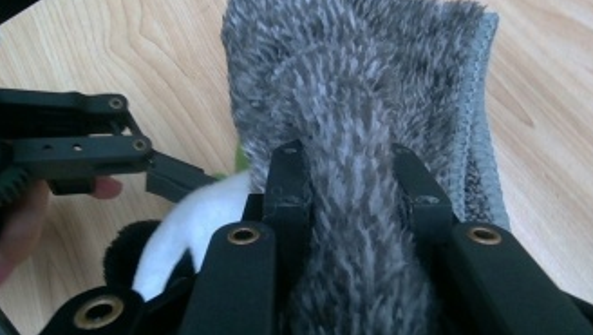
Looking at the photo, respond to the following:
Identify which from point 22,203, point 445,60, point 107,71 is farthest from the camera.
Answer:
point 107,71

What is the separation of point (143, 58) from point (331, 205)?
9.82 inches

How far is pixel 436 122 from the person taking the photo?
138 mm

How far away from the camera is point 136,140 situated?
6.73 inches

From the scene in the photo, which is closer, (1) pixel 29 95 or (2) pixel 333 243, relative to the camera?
(2) pixel 333 243

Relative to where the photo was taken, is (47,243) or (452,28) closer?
(452,28)

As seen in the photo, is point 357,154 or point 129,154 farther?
point 129,154

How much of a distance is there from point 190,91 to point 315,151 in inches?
7.84

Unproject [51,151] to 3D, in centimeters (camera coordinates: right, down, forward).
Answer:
(-9.6, -0.7, 15.6)

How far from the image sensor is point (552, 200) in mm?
197

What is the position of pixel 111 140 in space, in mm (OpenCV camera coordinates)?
(-78, -12, 167)

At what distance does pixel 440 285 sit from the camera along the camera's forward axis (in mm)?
73

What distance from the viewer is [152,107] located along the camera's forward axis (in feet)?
0.88

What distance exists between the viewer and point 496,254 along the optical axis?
66 millimetres

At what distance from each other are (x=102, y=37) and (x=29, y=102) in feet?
0.54

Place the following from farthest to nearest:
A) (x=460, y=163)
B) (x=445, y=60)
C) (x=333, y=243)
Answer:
(x=445, y=60) > (x=460, y=163) > (x=333, y=243)

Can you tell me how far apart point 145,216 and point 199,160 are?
4.7 cm

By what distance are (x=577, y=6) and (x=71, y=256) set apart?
34.2 centimetres

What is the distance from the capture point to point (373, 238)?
74 millimetres

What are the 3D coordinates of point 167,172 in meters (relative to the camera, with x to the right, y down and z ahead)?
(-0.056, 0.002, 0.173)

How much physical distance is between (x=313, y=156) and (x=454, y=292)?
0.125 feet

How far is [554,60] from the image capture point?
0.22 meters

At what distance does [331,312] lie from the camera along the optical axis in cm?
7.1
